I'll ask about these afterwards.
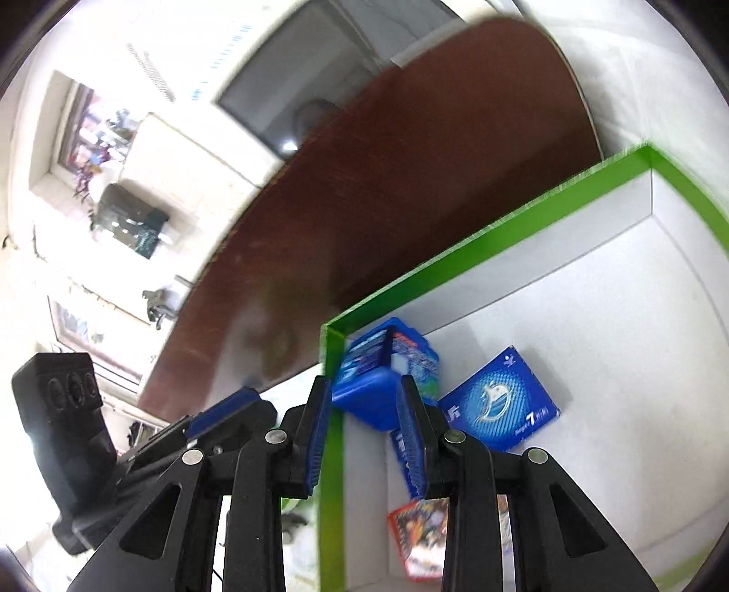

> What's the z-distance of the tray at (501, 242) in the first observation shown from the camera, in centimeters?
Measured from the camera, the tray at (501, 242) in the first observation shown is 14.9 centimeters away.
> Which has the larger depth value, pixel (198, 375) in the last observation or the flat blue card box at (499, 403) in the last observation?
As for pixel (198, 375) in the last observation and the flat blue card box at (499, 403) in the last observation, the farther away is pixel (198, 375) in the last observation.
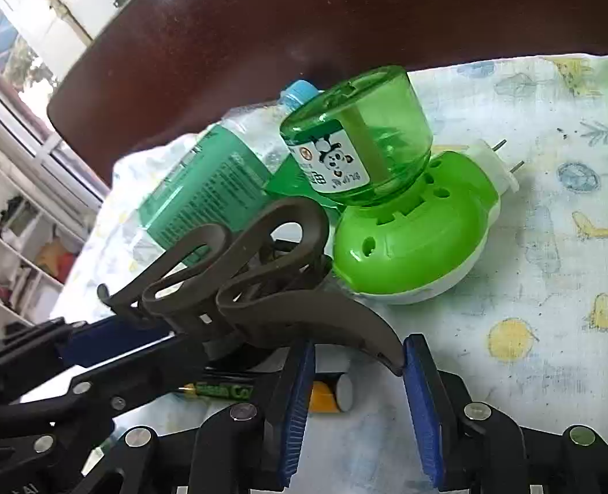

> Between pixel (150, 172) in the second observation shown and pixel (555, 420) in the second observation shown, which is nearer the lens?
Measured from the camera, the closer of pixel (555, 420) in the second observation shown and pixel (150, 172) in the second observation shown is pixel (555, 420) in the second observation shown.
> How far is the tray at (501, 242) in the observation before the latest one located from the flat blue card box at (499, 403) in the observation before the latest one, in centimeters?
Between the tray at (501, 242) in the observation before the latest one and the flat blue card box at (499, 403) in the observation before the latest one, the distance is 9.5 centimeters.
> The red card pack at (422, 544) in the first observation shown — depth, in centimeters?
From where the picture was taken, the red card pack at (422, 544) in the first observation shown is about 12.8 centimeters away.
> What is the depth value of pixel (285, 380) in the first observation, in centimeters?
In camera coordinates, pixel (285, 380) in the first observation has a depth of 31.4 centimeters.
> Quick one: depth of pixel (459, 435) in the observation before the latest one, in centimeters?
Relative to the camera, pixel (459, 435) in the observation before the latest one sits at a depth of 7.7 centimeters.
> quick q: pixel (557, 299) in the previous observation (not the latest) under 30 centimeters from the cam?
Yes.
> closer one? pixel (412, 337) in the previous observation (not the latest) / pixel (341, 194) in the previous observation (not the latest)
Between pixel (412, 337) in the previous observation (not the latest) and pixel (341, 194) in the previous observation (not the latest), the lens is nearest to pixel (341, 194) in the previous observation (not the latest).
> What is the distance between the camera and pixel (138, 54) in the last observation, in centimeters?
The z-distance from the camera to pixel (138, 54) in the last observation is 25.2 centimeters.
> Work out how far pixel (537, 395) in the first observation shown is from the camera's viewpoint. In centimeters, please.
The camera is separated from pixel (537, 395) in the first observation shown by 12.9 centimeters.
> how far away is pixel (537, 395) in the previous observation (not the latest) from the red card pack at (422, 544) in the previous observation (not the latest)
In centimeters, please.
distance from the red card pack at (422, 544) in the previous observation (not the latest) to pixel (537, 395) in the previous observation (not the latest) is roughly 11.6 centimeters
